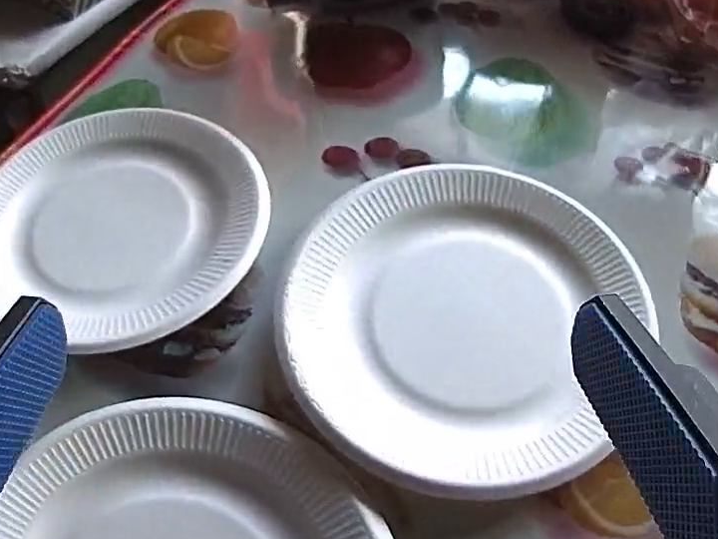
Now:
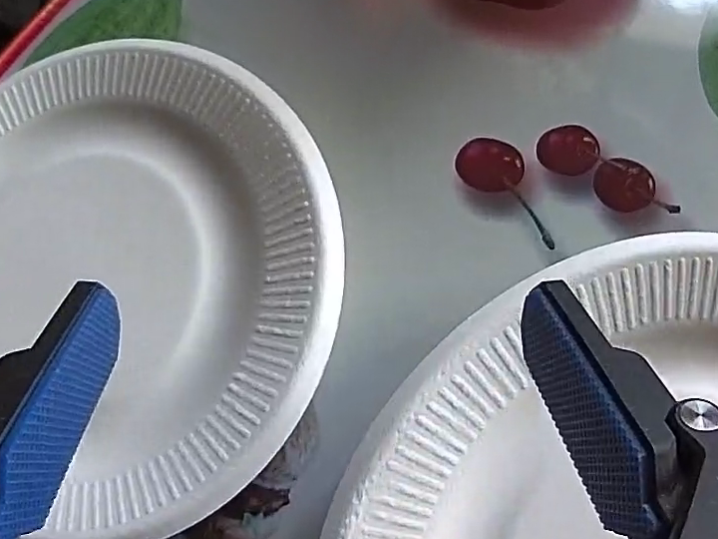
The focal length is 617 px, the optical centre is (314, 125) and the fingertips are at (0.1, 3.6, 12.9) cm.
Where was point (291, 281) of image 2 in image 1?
[244, 213]
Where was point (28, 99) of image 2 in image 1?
[69, 140]
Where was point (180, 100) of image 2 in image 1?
[171, 135]
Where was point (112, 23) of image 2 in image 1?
[115, 103]
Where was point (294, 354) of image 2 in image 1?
[244, 245]
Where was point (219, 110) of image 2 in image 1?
[196, 139]
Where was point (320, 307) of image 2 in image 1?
[257, 224]
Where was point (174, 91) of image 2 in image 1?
[166, 131]
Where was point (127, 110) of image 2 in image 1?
[136, 143]
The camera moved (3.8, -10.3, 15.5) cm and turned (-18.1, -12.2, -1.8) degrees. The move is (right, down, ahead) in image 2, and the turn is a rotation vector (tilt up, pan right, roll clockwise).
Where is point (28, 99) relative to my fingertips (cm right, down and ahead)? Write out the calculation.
In image 1: (69, 140)
Lens distortion: significant, but it mostly cancels in the depth
Corrected for the turn = (69, 140) rotated by (18.1, 12.2, 1.8) degrees = (208, -61)
Parallax in x = 208 − 28 = 180 px
Pixels from centre = 208 − 314 = -106 px
Depth = (focal length × move right − pixels from centre × move ahead) ÷ parallax = (617 × 3.8 − (-106) × 15.5) ÷ 180 = (2344.6 − (-1643)) ÷ 180 = 3987.6 ÷ 180 = 22.2 cm
Right of the camera ≈ -11.2 cm
Down from the camera ≈ -1.0 cm
Offset = (right, down, depth) − fingertips = (-11.2, -1.0, 22.2) − (0.1, 3.6, 12.9) = (-11.3, -4.6, 9.3) cm
Would closing now pinch that exact spot? no
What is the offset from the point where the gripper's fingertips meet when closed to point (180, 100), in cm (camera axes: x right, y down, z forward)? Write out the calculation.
In image 1: (171, 135)
Lens distortion: small
Corrected for the turn = (171, 135) rotated by (18.1, 12.2, 1.8) degrees = (305, -67)
Parallax in y = -67 − 100 = -167 px
Pixels from centre = -67 − 125 = -192 px
Depth = (focal length × move down − pixels from centre × move ahead) ÷ parallax = (617 × (-10.3) − (-192) × 15.5) ÷ (-167) = (-6355.1 − (-2976)) ÷ (-167) = -3379.1 ÷ (-167) = 20.2 cm
Right of the camera = (x − centre x) × depth ÷ focal length = (180 − 314) × 20.2 ÷ 617 = -4.4 cm
Down from the camera = (y − centre y) × depth ÷ focal length = (100 − 125) × 20.2 ÷ 617 = -0.8 cm
Offset = (right, down, depth) − fingertips = (-4.4, -0.8, 20.2) − (0.1, 3.6, 12.9) = (-4.5, -4.4, 7.3) cm
Would closing now pinch that exact spot? no
